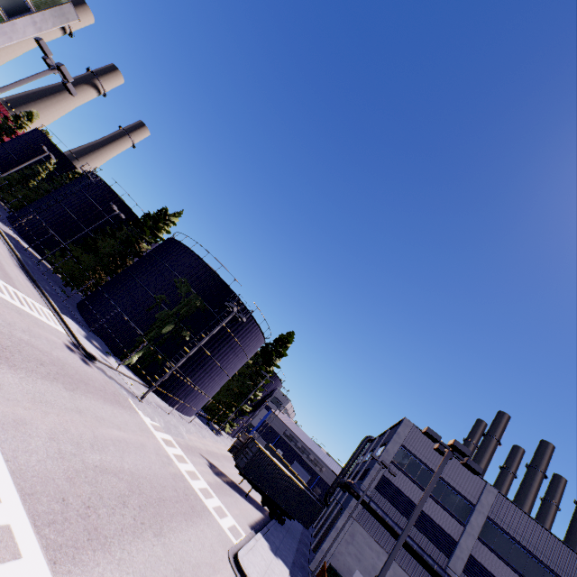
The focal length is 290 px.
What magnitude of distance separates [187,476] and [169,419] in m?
7.91

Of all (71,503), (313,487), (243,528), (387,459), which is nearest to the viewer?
(71,503)

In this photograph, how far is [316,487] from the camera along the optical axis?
2571 inches

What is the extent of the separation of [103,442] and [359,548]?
76.7ft

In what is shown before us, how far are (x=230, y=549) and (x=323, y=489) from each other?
60572 mm

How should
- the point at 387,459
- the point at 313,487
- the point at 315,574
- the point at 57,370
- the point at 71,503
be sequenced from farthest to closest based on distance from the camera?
1. the point at 313,487
2. the point at 387,459
3. the point at 315,574
4. the point at 57,370
5. the point at 71,503

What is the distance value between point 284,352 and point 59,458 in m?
36.9

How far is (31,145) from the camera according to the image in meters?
48.3

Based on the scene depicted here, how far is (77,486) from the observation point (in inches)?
366

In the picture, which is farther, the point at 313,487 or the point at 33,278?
the point at 313,487

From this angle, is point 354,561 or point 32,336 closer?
point 32,336

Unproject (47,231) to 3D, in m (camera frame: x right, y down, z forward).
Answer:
(-30.67, -7.28, 36.69)

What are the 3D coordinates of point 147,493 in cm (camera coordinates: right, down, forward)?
(-610, 886, 1247)

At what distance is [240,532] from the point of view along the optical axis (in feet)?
58.3

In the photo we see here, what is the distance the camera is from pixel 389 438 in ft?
103

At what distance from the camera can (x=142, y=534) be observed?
10.1 m

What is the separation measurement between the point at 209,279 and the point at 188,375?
32.8ft

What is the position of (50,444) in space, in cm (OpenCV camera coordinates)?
(-811, 534, 984)

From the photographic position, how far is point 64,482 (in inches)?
353

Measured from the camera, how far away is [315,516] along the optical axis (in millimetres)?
28891

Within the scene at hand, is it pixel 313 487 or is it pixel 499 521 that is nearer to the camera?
pixel 499 521

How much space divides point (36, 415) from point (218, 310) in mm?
20071

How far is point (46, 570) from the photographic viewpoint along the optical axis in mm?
6406
